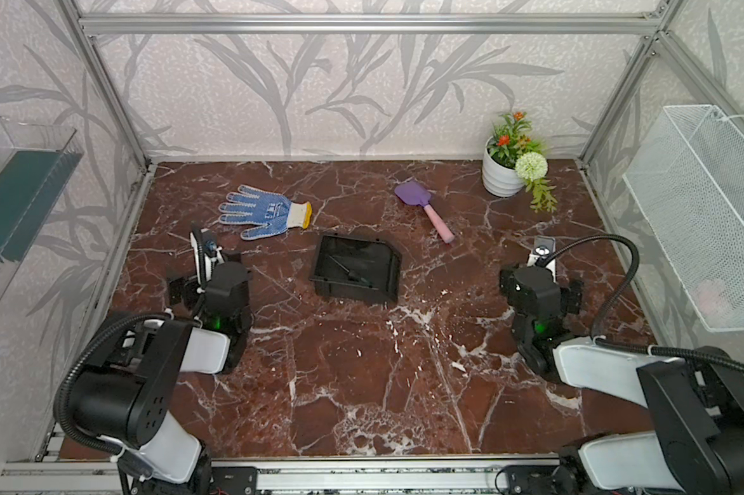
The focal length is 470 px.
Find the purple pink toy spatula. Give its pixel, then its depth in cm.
(409, 191), 116.9 cm
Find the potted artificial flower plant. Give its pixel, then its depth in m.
(517, 161), 1.036 m
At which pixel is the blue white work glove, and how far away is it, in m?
(268, 214), 1.117 m
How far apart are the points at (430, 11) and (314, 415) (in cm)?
82.2
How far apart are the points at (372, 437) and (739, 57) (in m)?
0.917
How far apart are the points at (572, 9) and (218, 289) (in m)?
0.892
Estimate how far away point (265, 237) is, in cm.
108.6
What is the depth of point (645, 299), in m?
1.028
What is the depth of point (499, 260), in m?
1.043
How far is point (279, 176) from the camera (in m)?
1.207
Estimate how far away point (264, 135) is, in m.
1.226
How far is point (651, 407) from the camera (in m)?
0.477
